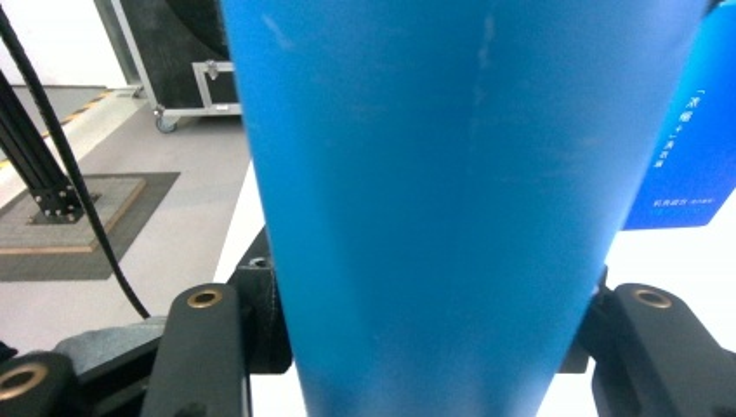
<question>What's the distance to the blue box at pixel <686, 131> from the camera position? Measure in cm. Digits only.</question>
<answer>24.2</answer>
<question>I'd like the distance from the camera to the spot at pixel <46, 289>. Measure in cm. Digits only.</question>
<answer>108.1</answer>
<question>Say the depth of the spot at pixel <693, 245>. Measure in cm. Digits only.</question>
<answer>28.3</answer>
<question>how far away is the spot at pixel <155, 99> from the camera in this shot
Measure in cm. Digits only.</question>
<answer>170.4</answer>
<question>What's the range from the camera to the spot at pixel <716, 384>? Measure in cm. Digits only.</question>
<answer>5.2</answer>
